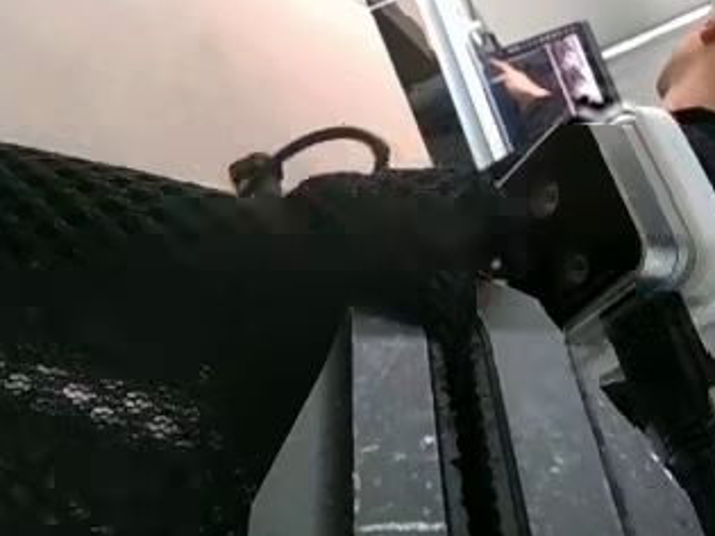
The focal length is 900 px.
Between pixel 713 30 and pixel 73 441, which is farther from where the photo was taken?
pixel 713 30

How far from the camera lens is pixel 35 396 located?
10.2 cm

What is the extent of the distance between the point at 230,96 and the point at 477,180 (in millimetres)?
339

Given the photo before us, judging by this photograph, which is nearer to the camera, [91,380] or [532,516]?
[532,516]

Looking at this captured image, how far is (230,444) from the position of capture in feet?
0.322

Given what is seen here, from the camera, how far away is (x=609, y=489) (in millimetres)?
64

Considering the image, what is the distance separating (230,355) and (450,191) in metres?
0.030

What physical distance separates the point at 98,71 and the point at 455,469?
0.276m

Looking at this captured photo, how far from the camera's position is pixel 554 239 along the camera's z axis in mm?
186

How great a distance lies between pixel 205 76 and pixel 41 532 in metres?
0.323

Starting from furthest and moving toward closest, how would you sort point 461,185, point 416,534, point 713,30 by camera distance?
point 713,30, point 461,185, point 416,534

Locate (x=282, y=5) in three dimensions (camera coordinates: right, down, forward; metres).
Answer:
(-0.046, -0.163, 0.551)

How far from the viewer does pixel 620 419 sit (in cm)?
7.1

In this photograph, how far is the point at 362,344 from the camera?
7.8 centimetres

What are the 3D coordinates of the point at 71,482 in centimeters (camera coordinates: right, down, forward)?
(-3.1, 2.4, 9.9)

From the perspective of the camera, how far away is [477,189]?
9.2 cm

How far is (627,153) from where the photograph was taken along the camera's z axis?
0.578 feet

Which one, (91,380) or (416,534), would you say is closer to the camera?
(416,534)

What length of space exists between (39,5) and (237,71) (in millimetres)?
153

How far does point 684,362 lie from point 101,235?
0.136m

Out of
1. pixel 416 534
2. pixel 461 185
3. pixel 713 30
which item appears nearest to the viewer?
pixel 416 534

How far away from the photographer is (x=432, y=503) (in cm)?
6.2

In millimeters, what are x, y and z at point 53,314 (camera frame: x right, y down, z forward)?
(-35, 5, 104)
